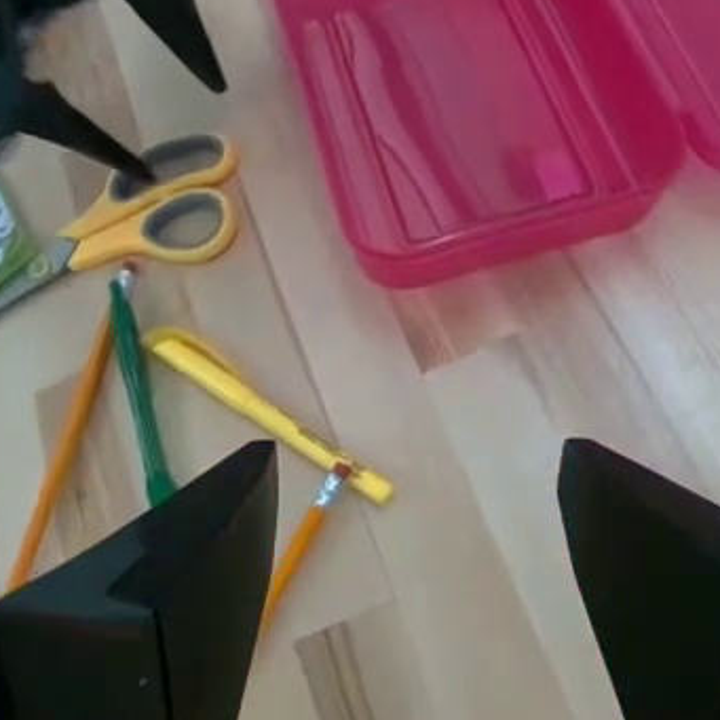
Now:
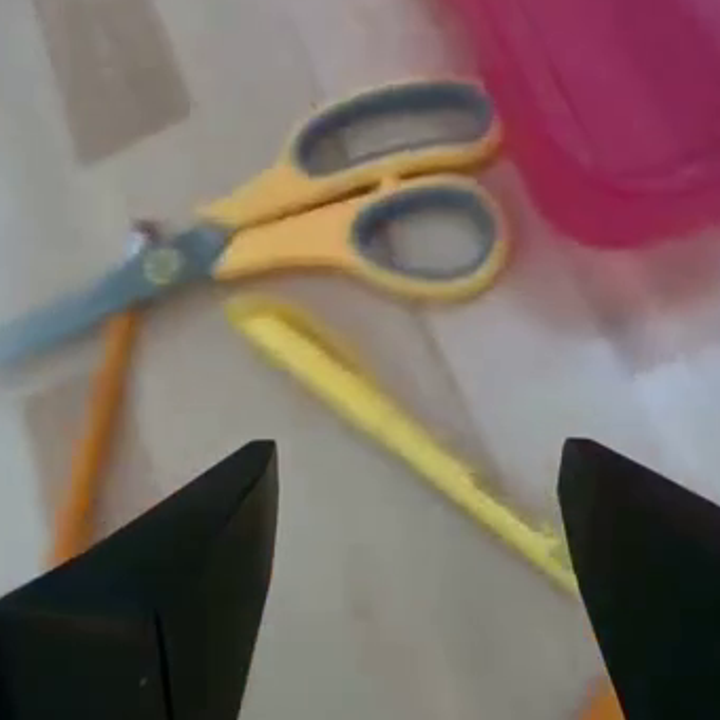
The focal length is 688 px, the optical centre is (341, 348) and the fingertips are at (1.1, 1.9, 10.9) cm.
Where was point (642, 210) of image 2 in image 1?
[431, 263]
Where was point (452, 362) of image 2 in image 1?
[311, 363]
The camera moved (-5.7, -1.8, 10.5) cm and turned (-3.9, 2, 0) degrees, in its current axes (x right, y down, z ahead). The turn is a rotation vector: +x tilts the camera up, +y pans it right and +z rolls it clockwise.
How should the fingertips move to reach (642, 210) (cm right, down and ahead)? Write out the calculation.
In image 1: (431, 263)
Lens distortion: small
With the camera's turn undone = (431, 263) rotated by (3.9, -2, 0) degrees = (408, 215)
Parallax in x = 408 − 642 = -234 px
Pixels from centre = 408 − 341 = 67 px
Depth = (focal length × move right − pixels from centre × move ahead) / parallax = (688 × (-5.7) − 67 × 10.5) / (-234) = (-3921.6 − 703.5) / (-234) = -4625.1 / (-234) = 19.8 cm
Right of the camera = (x − centre x) × depth / focal length = (642 − 341) × 19.8 / 688 = 8.7 cm
Down from the camera = (y − centre y) × depth / focal length = (210 − 348) × 19.8 / 688 = -4.0 cm
Offset = (right, down, depth) − fingertips = (8.7, -4.0, 19.8) − (1.1, 1.9, 10.9) = (7.6, -5.9, 8.9) cm
Would closing now pinch that exact spot? no
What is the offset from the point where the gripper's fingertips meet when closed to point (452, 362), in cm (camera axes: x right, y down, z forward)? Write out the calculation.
In image 1: (311, 363)
Lens distortion: small
With the camera's turn undone = (311, 363) rotated by (3.9, -2, 0) degrees = (287, 316)
Parallax in x = 287 − 452 = -165 px
Pixels from centre = 287 − 341 = -54 px
Depth = (focal length × move right − pixels from centre × move ahead) / parallax = (688 × (-5.7) − (-54) × 10.5) / (-165) = (-3921.6 − (-567)) / (-165) = -3354.6 / (-165) = 20.3 cm
Right of the camera = (x − centre x) × depth / focal length = (452 − 341) × 20.3 / 688 = 3.3 cm
Down from the camera = (y − centre y) × depth / focal length = (362 − 348) × 20.3 / 688 = 0.4 cm
Offset = (right, down, depth) − fingertips = (3.3, 0.4, 20.3) − (1.1, 1.9, 10.9) = (2.2, -1.5, 9.4) cm
Would closing now pinch that exact spot? no
